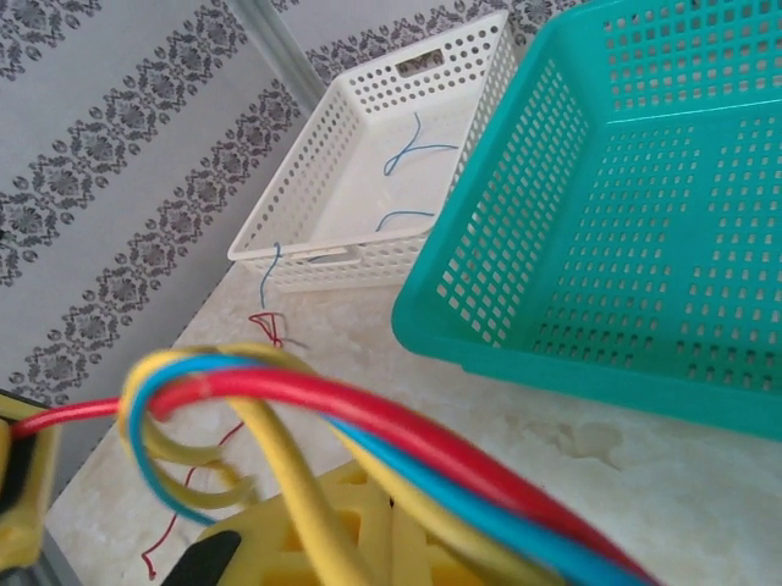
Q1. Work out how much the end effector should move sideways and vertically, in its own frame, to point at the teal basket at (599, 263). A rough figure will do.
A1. Right 0.16 m, then down 0.06 m

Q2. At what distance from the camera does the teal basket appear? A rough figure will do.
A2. 0.37 m

